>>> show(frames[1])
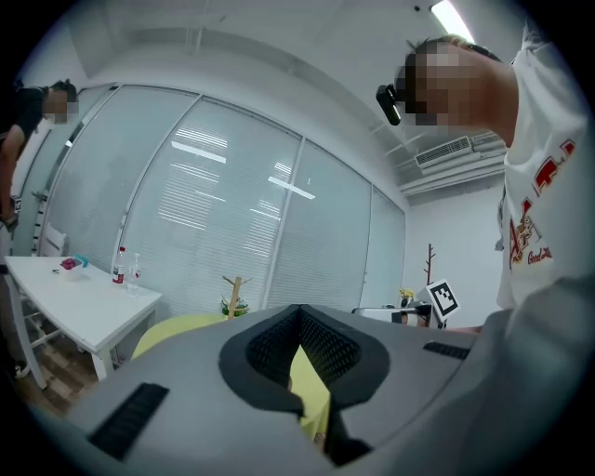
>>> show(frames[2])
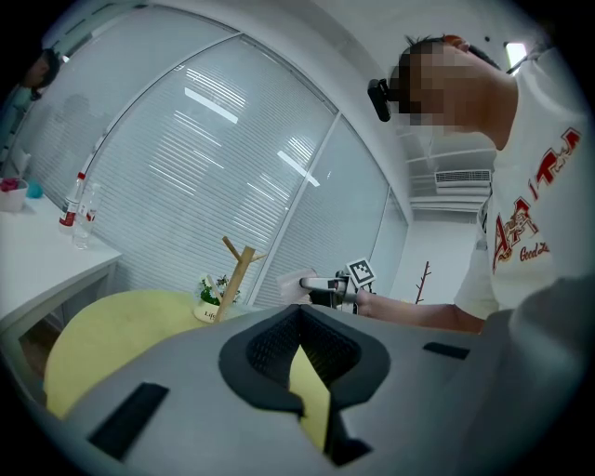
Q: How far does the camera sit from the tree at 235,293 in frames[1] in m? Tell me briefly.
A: Around 0.46 metres.
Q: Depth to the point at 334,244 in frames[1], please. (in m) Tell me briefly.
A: 1.32 metres.
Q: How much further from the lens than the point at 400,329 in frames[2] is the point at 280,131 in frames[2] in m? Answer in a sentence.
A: I'd say 0.69 metres.
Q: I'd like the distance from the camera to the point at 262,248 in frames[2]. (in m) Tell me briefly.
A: About 0.78 metres from the camera.
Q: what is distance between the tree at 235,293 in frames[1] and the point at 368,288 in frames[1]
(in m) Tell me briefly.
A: ~1.54 metres
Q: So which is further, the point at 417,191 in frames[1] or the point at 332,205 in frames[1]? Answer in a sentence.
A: It would be the point at 417,191 in frames[1].
